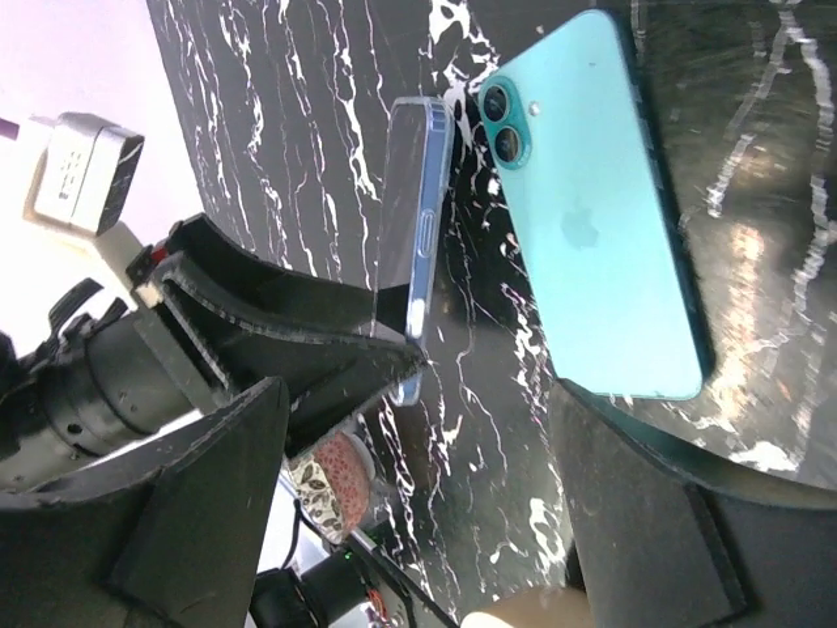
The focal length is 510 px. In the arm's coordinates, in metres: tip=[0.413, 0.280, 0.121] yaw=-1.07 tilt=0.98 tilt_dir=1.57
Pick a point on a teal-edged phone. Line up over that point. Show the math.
Teal-edged phone: at (568, 134)
Where the gripper would land: (618, 297)
Offset right in the image ≈ -0.031 m
Offset up in the image ≈ 0.060 m
Image right, in the arm's axes = (cos(yaw), sin(yaw)) = (cos(-1.07), sin(-1.07)) = (0.480, -0.877)
Image up, in the arm's axes = (-sin(yaw), cos(yaw)) = (0.877, 0.480)
Move = offset right · image right + offset up · image up = -0.031 · (0.480, -0.877) + 0.060 · (0.877, 0.480) = (0.038, 0.056) m
New position = tip + move = (0.413, 0.280) + (0.038, 0.056) = (0.451, 0.336) m
Length of the move = √(0.038² + 0.056²) = 0.068 m
Already lined up (within 0.02 m)? 0.068 ≥ 0.02, so no
